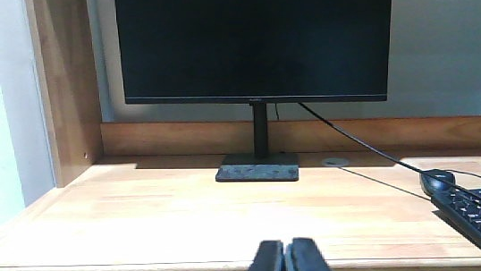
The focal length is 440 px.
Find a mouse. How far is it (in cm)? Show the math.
Position in the image: (437, 180)
Edge pixels: (421, 185), (454, 176)
Size in the image = sqrt((454 - 421)^2 + (185 - 176)^2) = 34 px
Actual size: about 6.2 cm
Distance from the camera = focal length * actual size / size in the image = 440 * 6.2 / 34 = 80.2 cm
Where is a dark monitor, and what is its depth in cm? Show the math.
Position in the image: (255, 27)
Edge pixels: (122, 71), (387, 71)
Size in the image = 387 - 122 = 265 px
Actual size: about 53.0 cm
Distance from the camera = focal length * actual size / size in the image = 440 * 53.0 / 265 = 88.0 cm
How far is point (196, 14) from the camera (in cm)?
86.7
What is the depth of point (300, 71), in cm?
90.0
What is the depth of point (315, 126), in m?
1.09
